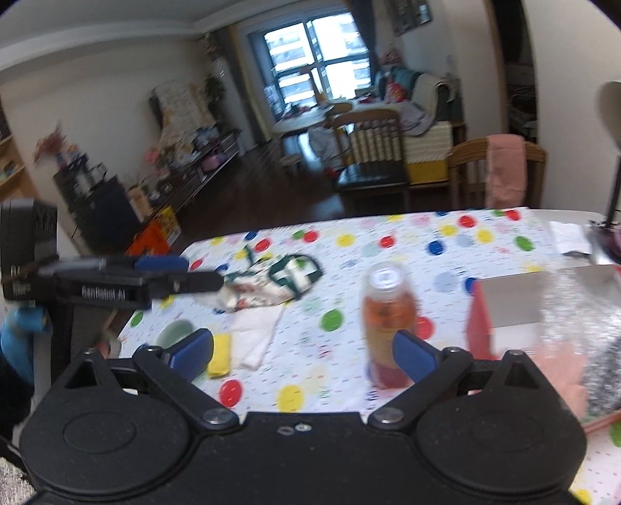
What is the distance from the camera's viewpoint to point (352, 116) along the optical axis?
167.3 cm

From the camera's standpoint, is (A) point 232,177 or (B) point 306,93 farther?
(B) point 306,93

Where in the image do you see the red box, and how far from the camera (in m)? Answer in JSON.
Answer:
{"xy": [479, 326], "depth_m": 0.309}

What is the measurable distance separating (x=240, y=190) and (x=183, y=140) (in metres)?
1.15

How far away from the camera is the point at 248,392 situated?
1.387ft

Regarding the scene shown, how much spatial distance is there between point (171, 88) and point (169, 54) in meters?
0.72

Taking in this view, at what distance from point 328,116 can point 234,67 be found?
2059 mm

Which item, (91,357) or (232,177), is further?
(232,177)

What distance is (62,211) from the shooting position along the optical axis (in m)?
1.87

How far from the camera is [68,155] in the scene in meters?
1.79

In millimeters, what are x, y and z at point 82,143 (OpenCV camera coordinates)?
(-2178, -1187, 2010)

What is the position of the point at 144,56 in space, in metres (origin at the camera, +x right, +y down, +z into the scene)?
(-2.131, -2.762, 2.616)

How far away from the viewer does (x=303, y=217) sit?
7.799 ft

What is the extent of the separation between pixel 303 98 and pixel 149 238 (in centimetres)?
354.2

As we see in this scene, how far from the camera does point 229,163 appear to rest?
4.41 m

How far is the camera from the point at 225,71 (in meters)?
3.88

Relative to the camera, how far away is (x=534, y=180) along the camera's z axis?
860mm
